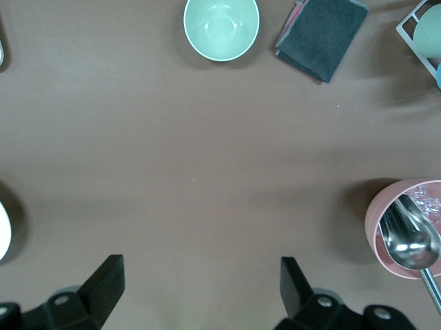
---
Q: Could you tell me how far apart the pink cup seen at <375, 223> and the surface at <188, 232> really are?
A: 36.0 cm.
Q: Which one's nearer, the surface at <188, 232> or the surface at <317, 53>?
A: The surface at <317, 53>.
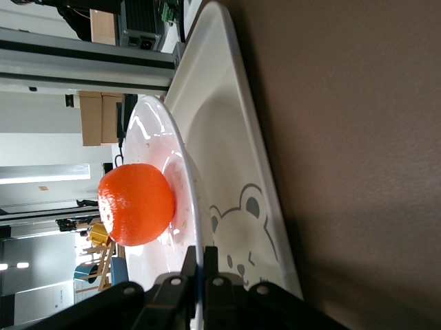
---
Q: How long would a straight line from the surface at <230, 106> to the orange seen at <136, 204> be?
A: 11.0 cm.
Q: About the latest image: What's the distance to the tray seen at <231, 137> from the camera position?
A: 21.3 cm.
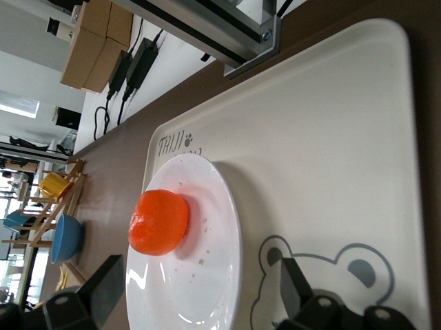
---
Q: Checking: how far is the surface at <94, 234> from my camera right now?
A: 64.4 cm.
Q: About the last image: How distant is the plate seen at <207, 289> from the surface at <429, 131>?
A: 22.6 cm.
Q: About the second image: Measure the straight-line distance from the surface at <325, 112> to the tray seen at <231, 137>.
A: 9.5 cm.
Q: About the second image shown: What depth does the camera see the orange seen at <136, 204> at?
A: 21.8 cm.
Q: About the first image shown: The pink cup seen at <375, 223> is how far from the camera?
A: 47.8 cm.
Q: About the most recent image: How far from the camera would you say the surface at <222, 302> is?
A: 23.5 cm.
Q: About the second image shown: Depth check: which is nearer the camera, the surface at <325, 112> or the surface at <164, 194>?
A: The surface at <325, 112>.
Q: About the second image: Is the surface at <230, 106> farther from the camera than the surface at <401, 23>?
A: Yes.
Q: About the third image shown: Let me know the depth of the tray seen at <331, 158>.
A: 19.7 cm.
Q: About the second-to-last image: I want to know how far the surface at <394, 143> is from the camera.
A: 10.1 cm.
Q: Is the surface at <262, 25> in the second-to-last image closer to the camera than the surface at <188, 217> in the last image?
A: Yes.
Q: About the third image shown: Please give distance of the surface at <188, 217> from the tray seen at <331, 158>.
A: 17.7 cm.
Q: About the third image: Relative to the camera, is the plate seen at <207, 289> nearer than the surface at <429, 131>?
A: No.
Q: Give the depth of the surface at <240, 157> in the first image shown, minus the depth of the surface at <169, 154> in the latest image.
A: 12.0 cm.
